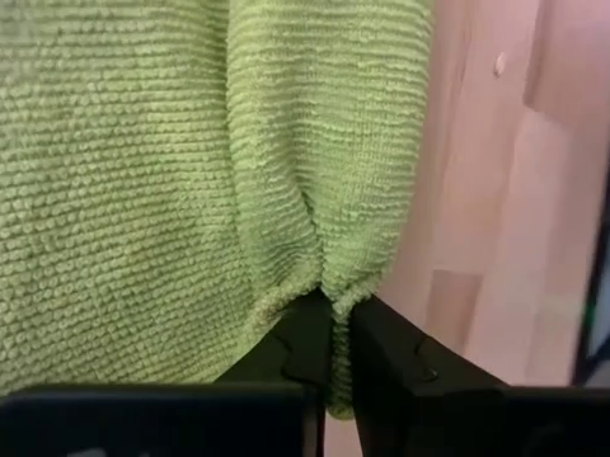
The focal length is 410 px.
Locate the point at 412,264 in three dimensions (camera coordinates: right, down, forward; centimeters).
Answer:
(3.5, 1.2, 13.4)

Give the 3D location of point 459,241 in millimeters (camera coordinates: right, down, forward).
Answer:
(55, 5, 146)

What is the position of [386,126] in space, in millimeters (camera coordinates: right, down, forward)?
(19, -23, 94)

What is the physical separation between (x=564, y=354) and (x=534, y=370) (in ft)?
0.102

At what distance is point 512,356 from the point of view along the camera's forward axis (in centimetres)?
18.1

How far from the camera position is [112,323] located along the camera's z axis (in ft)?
0.265

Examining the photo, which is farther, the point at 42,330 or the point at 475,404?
the point at 42,330

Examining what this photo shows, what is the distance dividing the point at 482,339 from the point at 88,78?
160 millimetres

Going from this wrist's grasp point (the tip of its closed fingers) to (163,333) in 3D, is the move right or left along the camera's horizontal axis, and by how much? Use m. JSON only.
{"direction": "left", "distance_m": 0.040}

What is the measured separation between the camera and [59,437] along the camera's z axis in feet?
0.117

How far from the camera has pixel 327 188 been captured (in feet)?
0.314

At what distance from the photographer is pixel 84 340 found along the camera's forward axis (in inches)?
3.08

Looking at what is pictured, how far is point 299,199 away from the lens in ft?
0.312

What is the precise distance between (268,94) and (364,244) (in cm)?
3.9

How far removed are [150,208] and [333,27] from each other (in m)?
0.054

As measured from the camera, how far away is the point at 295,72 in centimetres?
8.9

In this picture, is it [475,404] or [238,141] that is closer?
[475,404]

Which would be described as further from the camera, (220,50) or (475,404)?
(220,50)

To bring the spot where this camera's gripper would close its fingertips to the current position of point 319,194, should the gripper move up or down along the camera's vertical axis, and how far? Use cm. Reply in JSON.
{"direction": "up", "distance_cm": 2.8}

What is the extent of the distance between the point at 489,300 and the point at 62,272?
0.490ft

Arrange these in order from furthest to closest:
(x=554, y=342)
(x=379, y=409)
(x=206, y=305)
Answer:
(x=554, y=342) > (x=206, y=305) > (x=379, y=409)

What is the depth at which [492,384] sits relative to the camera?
0.060m

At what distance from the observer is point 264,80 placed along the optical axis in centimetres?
8.7

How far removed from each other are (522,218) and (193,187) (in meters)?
0.141

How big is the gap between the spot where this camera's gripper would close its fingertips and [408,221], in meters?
0.038

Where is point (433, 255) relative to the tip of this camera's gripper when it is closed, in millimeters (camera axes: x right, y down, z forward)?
(34, -11, 30)

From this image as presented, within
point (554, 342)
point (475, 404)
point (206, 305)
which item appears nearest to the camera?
point (475, 404)
